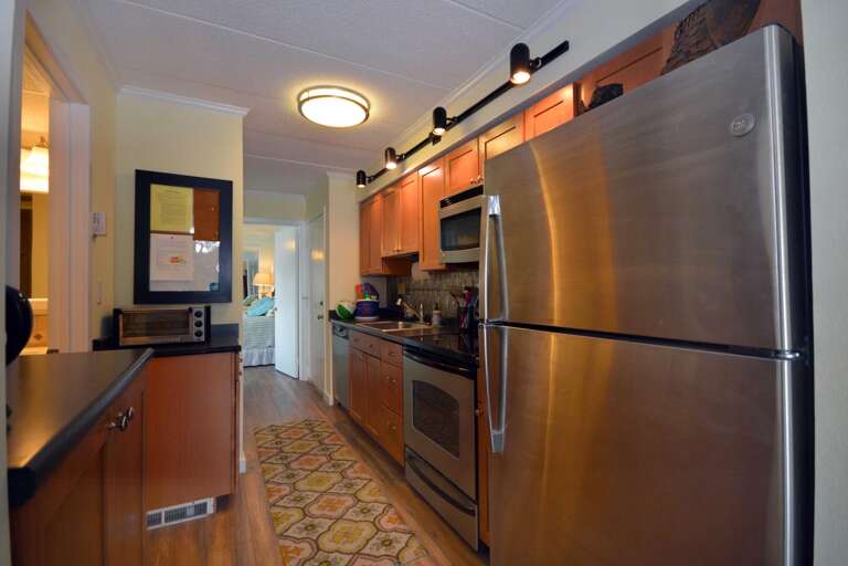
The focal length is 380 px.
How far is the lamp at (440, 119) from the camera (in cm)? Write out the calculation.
Endpoints: (440, 106), (440, 136)
Actual size ≈ 17.8 cm
Size in pixels = 136 - 106 = 30 px
Distance from the camera = focal length · actual size / size in pixels = 380 · 17.8 / 30 = 225.5 cm
